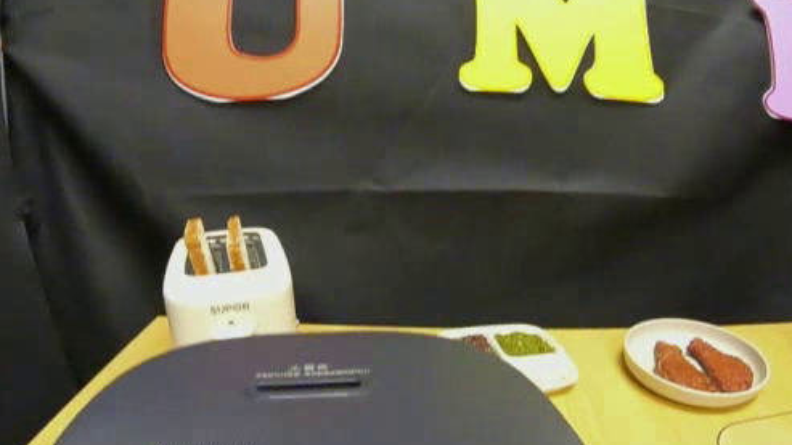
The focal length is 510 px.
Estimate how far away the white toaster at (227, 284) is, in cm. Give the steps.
True size ≈ 11.8 cm
Edges: (162, 292), (290, 277)
Apparent size = √((290 − 162)² + (292 − 277)²) = 129 px
Distance from the camera = focal length × true size ÷ apparent size = 510 × 11.8 ÷ 129 = 46.7 cm
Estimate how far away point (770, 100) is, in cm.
59.7
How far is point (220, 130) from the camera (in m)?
0.669
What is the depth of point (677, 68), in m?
0.631
